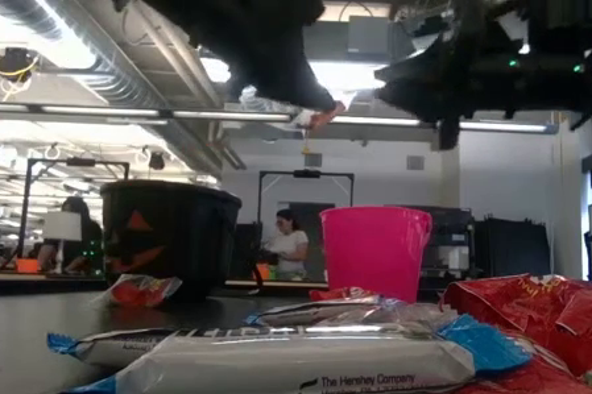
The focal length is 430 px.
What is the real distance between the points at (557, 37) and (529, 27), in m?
0.032
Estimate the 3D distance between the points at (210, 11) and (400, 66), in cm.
18.4
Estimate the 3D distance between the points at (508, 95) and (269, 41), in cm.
23.6
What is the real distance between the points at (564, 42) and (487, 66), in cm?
8.9
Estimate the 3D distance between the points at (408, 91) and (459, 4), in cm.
11.5
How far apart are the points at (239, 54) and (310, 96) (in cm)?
7.9
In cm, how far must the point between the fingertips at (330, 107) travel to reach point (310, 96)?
3.0
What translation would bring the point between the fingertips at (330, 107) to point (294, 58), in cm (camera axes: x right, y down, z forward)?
-3.3, -3.5, -4.1
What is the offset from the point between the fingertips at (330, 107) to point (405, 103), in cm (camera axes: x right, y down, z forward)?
8.0, -0.6, 0.6
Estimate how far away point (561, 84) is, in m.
0.410
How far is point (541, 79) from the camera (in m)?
0.410
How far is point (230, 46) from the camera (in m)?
0.386
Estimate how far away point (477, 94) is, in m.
0.418
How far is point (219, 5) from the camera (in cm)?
37.0
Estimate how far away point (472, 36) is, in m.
0.353
